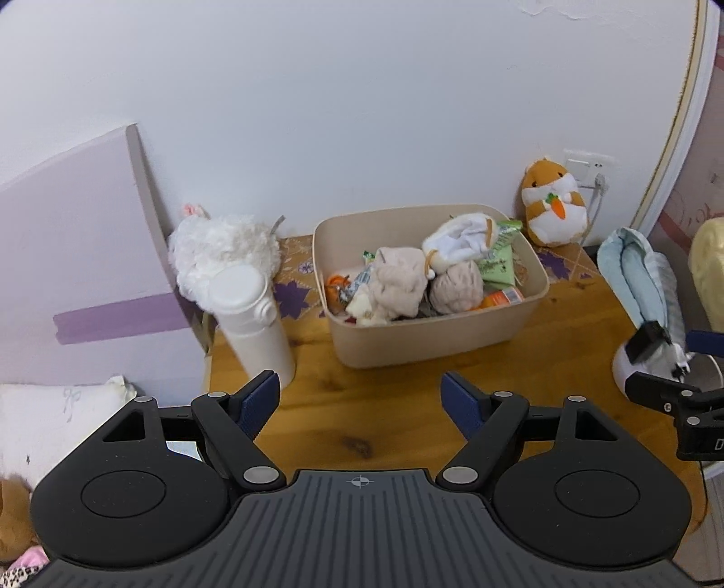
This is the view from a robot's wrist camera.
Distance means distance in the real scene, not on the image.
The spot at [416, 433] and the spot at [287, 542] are 38.7 centimetres apart.
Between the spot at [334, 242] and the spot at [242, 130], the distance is 24.0 centimetres.
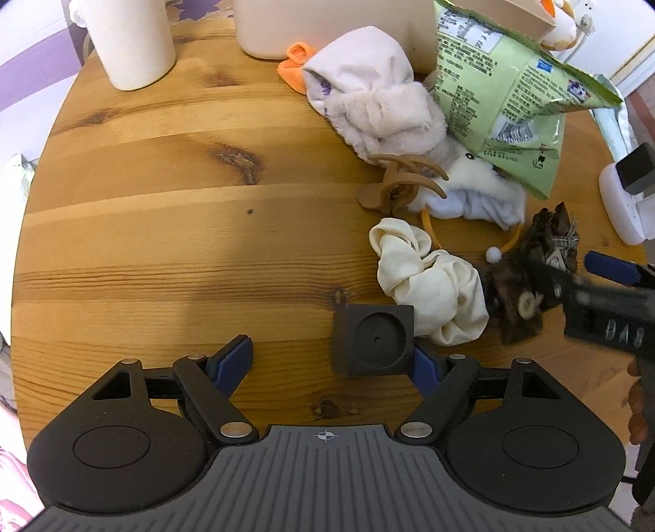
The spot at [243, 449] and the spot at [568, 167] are 31.7 centimetres apart.
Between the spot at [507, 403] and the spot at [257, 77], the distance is 25.2 centimetres.
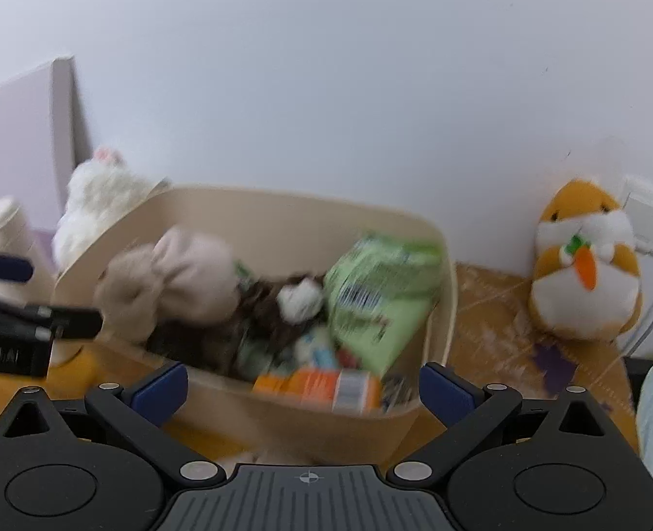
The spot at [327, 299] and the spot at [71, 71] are 53.8 centimetres apart.
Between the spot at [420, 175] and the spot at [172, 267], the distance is 28.9 centimetres.
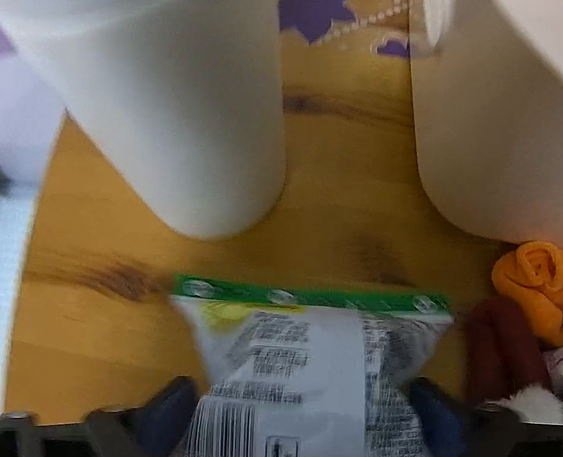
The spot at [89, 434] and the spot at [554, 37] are 32.3 centimetres apart.
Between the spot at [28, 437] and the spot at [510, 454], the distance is 10.3 centimetres.
